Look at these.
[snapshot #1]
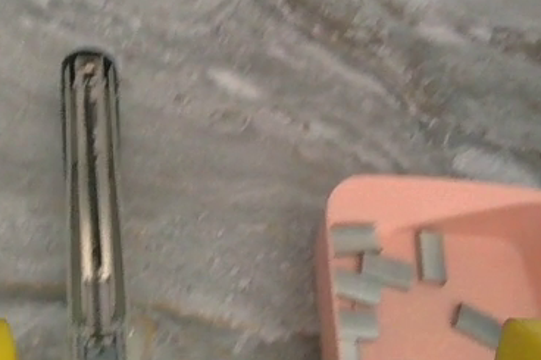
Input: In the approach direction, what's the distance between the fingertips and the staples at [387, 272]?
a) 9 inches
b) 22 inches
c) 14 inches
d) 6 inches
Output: d) 6 inches
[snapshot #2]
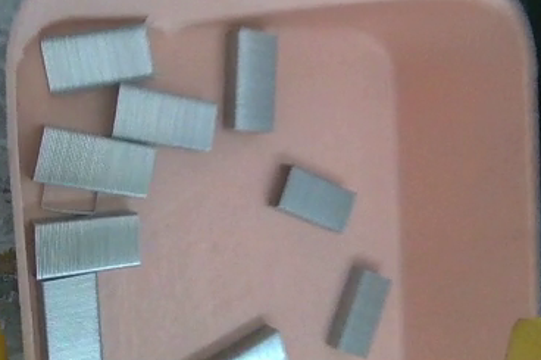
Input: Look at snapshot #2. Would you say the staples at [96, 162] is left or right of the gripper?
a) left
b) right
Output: a) left
